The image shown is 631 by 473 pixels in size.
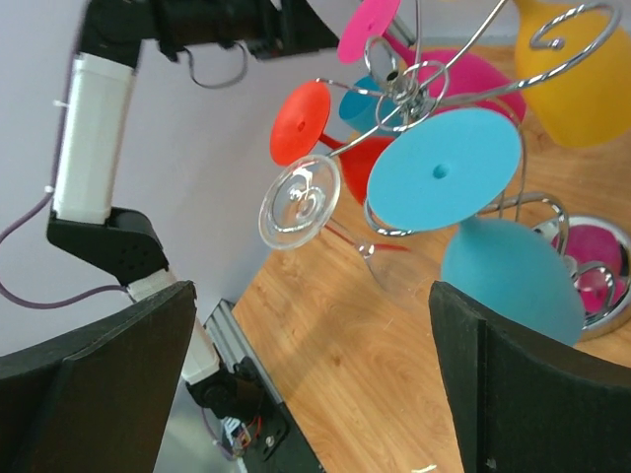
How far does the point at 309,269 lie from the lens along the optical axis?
80.7cm

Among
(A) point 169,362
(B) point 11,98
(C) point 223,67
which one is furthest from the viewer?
(C) point 223,67

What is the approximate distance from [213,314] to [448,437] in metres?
0.64

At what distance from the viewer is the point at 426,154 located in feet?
0.70

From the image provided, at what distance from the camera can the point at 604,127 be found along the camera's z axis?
1.015ft

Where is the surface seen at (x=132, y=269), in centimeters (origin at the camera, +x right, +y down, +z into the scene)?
(-21.8, 3.9, 51.3)

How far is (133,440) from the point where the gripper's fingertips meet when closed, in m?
0.07

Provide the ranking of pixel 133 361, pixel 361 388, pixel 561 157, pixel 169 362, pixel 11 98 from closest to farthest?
pixel 133 361, pixel 169 362, pixel 561 157, pixel 361 388, pixel 11 98

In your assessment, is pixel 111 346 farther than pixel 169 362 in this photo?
No

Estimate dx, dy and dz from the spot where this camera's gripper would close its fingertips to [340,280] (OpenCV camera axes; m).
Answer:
(0.045, 0.057, 0.579)

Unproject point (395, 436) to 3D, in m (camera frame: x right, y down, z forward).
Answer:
(0.101, 0.249, 0.526)

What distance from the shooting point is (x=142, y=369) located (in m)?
0.11

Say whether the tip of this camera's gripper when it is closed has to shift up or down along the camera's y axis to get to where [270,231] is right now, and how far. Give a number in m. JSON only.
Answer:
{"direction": "up", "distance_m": 0.022}

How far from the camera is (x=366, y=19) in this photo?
35.1 cm

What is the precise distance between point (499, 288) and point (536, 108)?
17.3 centimetres

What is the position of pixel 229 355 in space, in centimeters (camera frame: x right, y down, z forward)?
(-17.4, 24.1, 86.6)

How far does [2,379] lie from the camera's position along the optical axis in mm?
64

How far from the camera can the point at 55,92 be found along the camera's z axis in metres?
0.71

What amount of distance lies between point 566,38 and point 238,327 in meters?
0.76

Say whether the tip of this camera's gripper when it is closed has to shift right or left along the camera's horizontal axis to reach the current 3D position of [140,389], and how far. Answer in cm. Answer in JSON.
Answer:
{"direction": "left", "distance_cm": 4.2}

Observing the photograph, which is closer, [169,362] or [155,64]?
[169,362]

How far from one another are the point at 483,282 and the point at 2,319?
2.909ft

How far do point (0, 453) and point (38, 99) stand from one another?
797mm

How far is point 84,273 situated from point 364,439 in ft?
2.01

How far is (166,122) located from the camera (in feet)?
2.62

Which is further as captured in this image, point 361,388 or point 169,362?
point 361,388

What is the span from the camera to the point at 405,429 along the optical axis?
51.9cm
